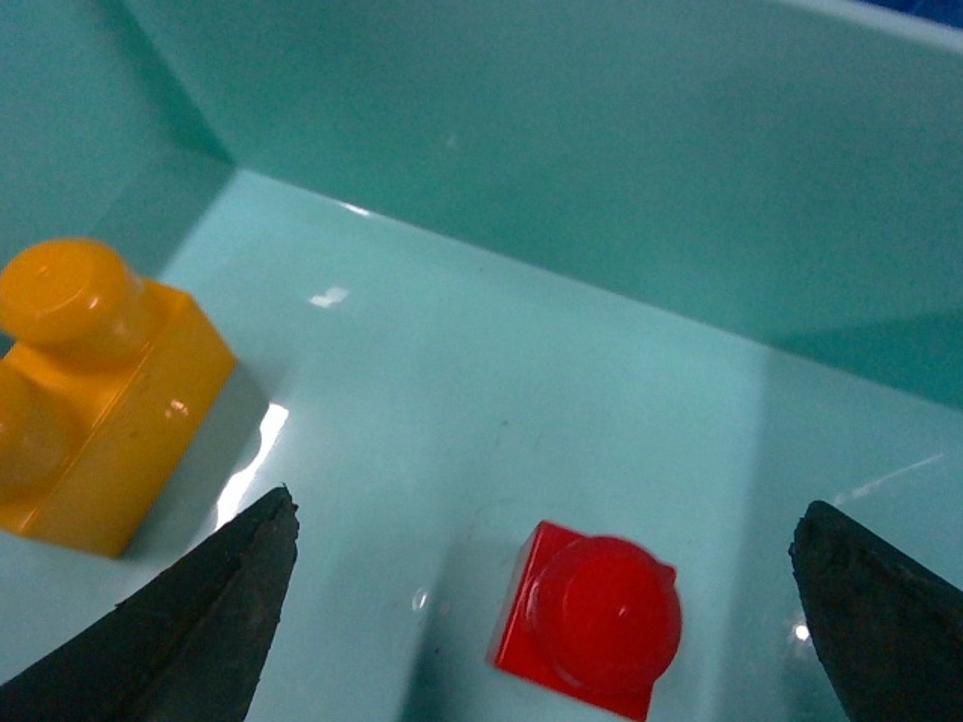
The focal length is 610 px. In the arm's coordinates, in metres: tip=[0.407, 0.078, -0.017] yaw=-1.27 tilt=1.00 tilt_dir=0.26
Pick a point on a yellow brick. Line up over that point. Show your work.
Yellow brick: pixel (92, 399)
Spot straight below the gripper: (509, 573)
Offset right in the image ≈ -0.095 m
Offset up in the image ≈ 0.028 m
Image right, in the arm's axes = (cos(yaw), sin(yaw)) = (cos(-1.27), sin(-1.27)) = (0.296, -0.955)
Image up, in the arm's axes = (-sin(yaw), cos(yaw)) = (0.955, 0.296)
Move = offset right × image right + offset up × image up = -0.095 × (0.296, -0.955) + 0.028 × (0.955, 0.296) = (-0.001, 0.099) m
Target = tip + move = (0.407, 0.078) + (-0.001, 0.099) = (0.406, 0.177) m
Length of the move = √((-0.001)² + 0.099²) = 0.099 m
Lined up already (within 0.02 m)? 0.099 ≥ 0.02, so no
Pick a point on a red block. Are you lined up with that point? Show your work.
Red block: pixel (592, 615)
Spot straight below the gripper: (509, 573)
Offset right in the image ≈ 0.010 m
Offset up in the image ≈ -0.016 m
Image right, in the arm's axes = (cos(yaw), sin(yaw)) = (cos(-1.27), sin(-1.27)) = (0.296, -0.955)
Image up, in the arm's axes = (-sin(yaw), cos(yaw)) = (0.955, 0.296)
Move = offset right × image right + offset up × image up = 0.010 × (0.296, -0.955) + (-0.016) × (0.955, 0.296) = (-0.012, -0.014) m
Target = tip + move = (0.407, 0.078) + (-0.012, -0.014) = (0.395, 0.064) m
Length of the move = √((-0.012)² + (-0.014)²) = 0.018 m
Lined up (within 0.02 m)? 0.018 < 0.02, so yes
